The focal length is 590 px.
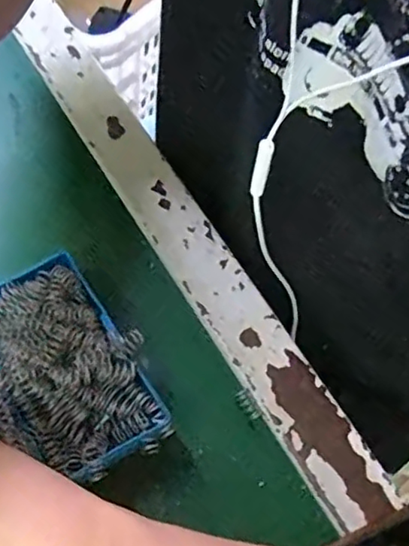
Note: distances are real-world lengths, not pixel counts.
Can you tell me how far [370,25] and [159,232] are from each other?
0.163 metres

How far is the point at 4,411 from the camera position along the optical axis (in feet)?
0.921

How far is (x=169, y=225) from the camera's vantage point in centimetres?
37.3

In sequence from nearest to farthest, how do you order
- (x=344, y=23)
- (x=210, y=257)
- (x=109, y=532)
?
(x=109, y=532)
(x=344, y=23)
(x=210, y=257)

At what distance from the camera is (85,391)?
0.292 meters

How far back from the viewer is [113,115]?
403 millimetres

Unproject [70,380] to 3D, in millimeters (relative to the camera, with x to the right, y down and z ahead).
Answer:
(-68, 55, 290)

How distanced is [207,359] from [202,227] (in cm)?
8.4

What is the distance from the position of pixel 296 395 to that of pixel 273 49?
0.592 feet

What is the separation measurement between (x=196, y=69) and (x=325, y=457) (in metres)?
0.228

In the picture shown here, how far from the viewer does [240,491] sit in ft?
1.046

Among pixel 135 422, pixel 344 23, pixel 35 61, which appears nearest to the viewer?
pixel 344 23

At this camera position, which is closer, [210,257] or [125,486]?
[125,486]

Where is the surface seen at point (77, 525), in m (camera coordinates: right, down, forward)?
(-0.044, 0.087, 0.193)

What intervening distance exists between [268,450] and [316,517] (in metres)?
0.043

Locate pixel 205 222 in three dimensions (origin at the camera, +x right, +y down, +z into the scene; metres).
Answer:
(-0.001, -0.031, 0.377)

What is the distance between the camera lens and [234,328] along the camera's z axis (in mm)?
351

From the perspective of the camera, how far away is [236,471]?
32.1cm

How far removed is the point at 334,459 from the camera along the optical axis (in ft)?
1.072

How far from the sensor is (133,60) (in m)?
0.651

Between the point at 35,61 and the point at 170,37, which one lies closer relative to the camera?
the point at 170,37

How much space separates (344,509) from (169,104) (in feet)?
0.831

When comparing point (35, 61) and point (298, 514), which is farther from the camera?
point (35, 61)
